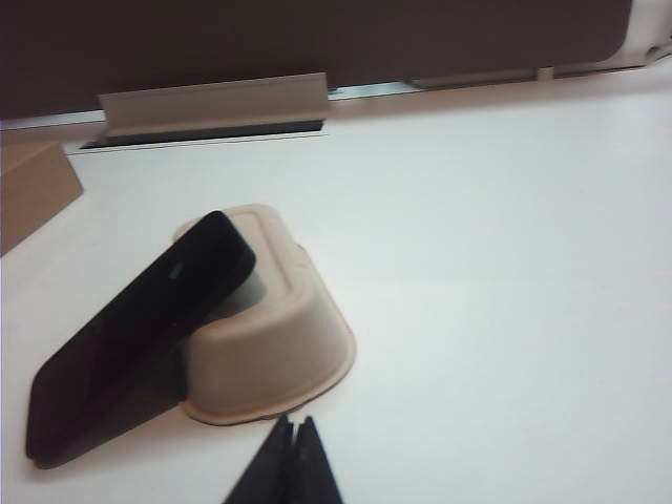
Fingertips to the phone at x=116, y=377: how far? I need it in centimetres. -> 20.1 cm
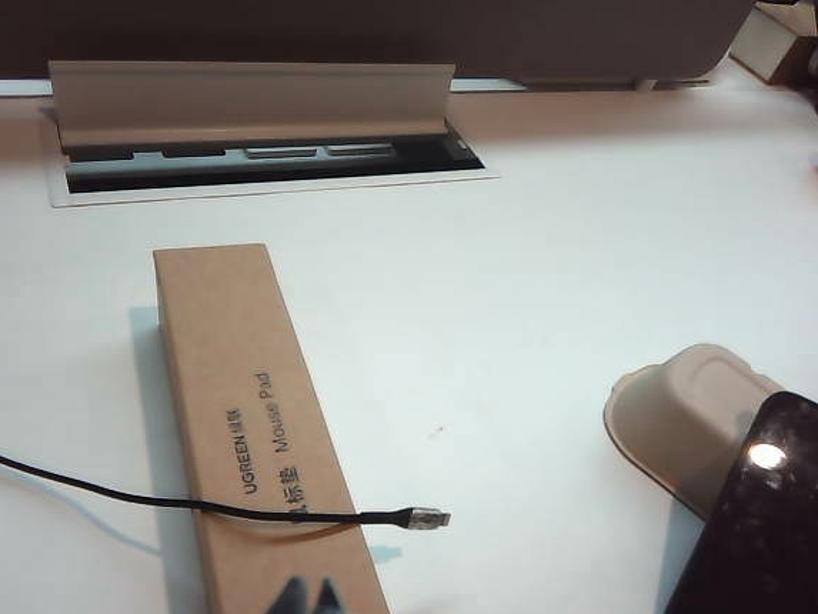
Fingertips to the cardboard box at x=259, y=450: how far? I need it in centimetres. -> 21.4 cm
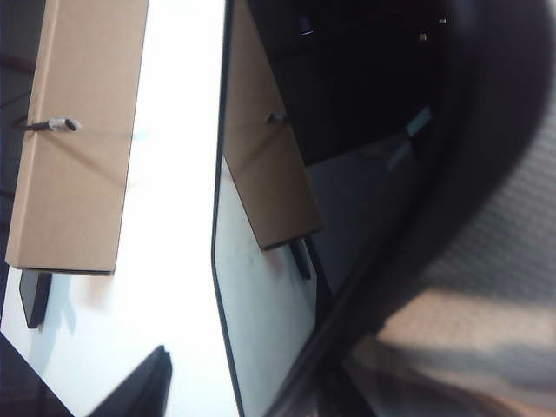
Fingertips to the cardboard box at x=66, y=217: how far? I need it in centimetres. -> 25.2 cm
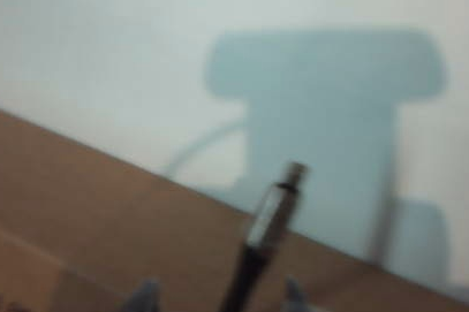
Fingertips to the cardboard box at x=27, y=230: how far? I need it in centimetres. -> 9.9 cm
